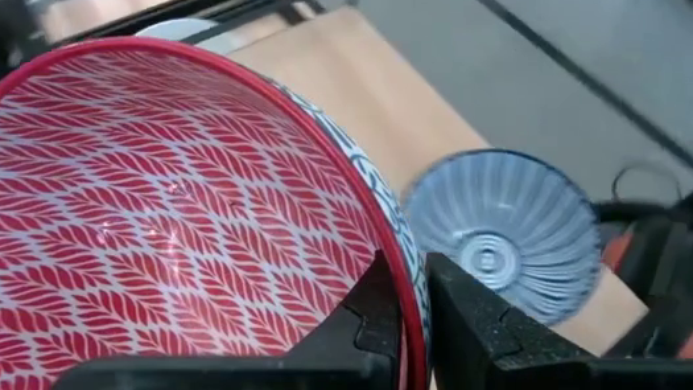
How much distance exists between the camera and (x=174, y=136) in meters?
0.12

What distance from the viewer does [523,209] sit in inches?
10.34

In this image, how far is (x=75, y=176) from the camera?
0.421 ft

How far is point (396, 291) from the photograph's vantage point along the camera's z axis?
0.253ft

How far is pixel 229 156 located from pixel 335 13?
0.38m

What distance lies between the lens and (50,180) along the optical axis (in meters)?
0.13

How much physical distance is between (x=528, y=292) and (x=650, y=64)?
227.8 cm

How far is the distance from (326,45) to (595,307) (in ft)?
1.11

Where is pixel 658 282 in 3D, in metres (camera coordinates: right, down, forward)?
(0.600, 0.168, 0.767)

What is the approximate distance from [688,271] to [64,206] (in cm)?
100.0

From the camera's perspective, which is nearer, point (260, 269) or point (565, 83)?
point (260, 269)

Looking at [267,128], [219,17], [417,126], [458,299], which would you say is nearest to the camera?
[458,299]

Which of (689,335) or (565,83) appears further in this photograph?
(565,83)

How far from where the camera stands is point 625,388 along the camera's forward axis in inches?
1.34

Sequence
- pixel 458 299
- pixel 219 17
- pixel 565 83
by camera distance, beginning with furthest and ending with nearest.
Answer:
pixel 565 83
pixel 219 17
pixel 458 299

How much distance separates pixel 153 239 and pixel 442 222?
0.618 ft

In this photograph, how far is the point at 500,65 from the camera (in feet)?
6.20

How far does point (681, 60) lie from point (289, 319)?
2.58 meters

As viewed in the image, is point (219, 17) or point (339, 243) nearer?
point (339, 243)

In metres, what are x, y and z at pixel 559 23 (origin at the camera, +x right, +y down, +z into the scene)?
(1.076, -0.870, 2.056)

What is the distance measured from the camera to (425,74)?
1830mm

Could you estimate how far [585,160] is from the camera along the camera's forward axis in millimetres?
1636

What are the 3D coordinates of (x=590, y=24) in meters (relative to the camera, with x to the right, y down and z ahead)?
(1.248, -0.872, 2.061)
